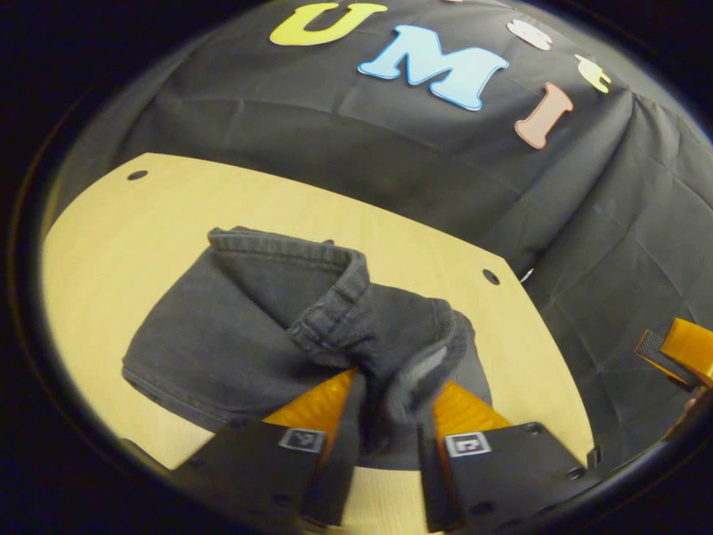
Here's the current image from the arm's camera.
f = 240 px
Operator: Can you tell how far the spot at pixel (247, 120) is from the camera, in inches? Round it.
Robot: Close to 22 in.
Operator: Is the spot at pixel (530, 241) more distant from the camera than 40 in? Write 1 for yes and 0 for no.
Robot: 0
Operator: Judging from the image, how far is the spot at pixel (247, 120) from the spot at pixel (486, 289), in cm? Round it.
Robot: 90 cm or so.
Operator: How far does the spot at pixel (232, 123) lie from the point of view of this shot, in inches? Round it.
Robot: The spot at pixel (232, 123) sits about 23 in away.
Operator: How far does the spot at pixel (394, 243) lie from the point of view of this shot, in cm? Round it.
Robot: Estimated at 51 cm.
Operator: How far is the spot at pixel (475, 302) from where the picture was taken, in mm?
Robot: About 441 mm.
